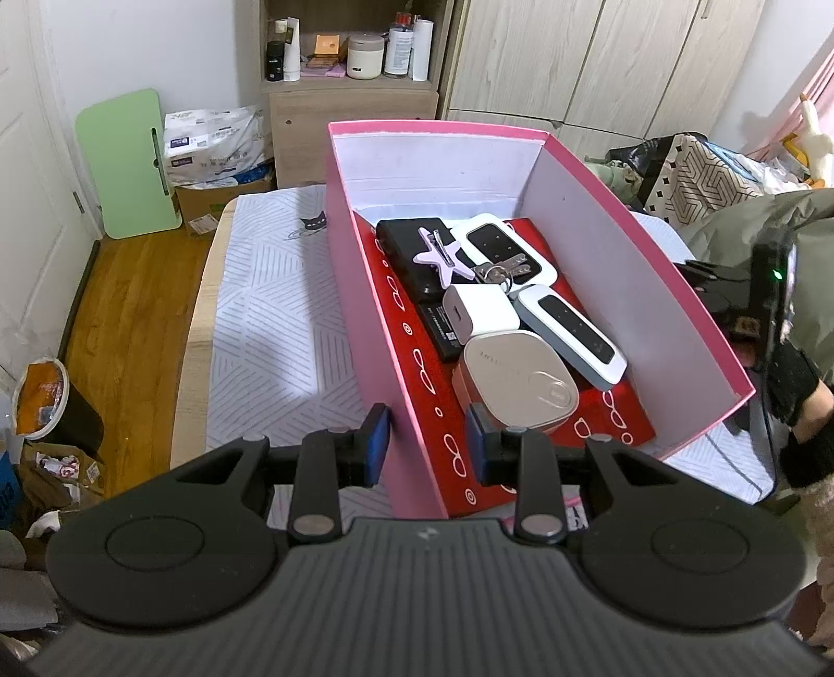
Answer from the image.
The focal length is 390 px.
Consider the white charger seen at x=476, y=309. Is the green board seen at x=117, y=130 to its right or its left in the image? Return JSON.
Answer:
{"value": "left"}
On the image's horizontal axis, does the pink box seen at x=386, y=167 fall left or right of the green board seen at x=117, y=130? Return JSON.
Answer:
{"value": "right"}
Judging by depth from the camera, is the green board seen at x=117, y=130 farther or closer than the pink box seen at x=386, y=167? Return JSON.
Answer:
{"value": "farther"}
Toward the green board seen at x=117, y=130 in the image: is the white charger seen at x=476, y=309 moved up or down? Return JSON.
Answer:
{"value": "up"}
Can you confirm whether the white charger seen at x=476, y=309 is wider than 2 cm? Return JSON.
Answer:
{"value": true}
